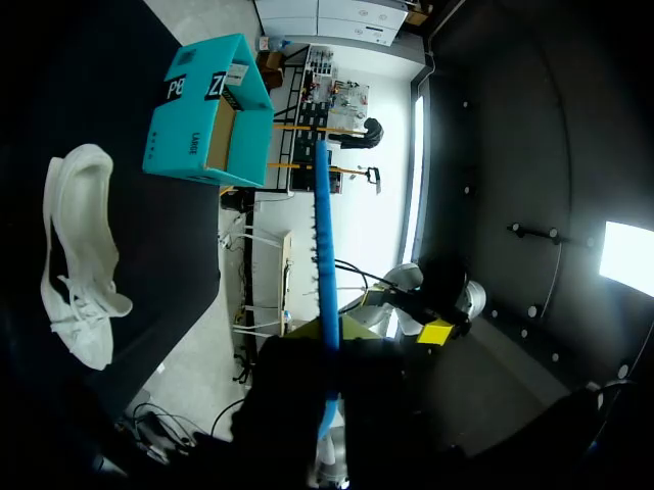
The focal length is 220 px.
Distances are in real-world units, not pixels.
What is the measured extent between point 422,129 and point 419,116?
0.270 meters

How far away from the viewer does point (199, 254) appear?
0.550 m

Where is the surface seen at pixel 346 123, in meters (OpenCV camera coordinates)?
(0.215, -1.690, 2.788)

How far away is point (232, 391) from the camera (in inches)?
92.26

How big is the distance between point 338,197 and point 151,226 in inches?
116.70

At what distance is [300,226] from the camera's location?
319.8cm

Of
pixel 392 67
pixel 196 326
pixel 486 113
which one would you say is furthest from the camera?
pixel 392 67

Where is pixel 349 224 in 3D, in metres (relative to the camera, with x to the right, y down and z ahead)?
(0.271, -0.239, 3.255)

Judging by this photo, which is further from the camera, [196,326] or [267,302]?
[267,302]

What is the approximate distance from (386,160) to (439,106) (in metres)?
1.434

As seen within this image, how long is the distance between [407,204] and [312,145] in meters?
1.760

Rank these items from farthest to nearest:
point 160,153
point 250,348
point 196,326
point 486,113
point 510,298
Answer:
point 250,348 → point 486,113 → point 510,298 → point 196,326 → point 160,153

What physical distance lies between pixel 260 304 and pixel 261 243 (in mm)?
1062

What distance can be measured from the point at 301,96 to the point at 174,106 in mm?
2811

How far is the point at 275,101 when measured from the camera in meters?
2.816

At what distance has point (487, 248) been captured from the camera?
246.0cm

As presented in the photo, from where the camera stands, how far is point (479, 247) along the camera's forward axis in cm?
262.5

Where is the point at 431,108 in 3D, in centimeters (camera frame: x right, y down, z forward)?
(164.6, -216.9, 279.9)

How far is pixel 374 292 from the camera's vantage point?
0.929ft

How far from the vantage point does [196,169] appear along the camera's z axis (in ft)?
0.919

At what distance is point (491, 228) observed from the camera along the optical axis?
2412 millimetres

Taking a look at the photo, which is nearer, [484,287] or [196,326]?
[196,326]
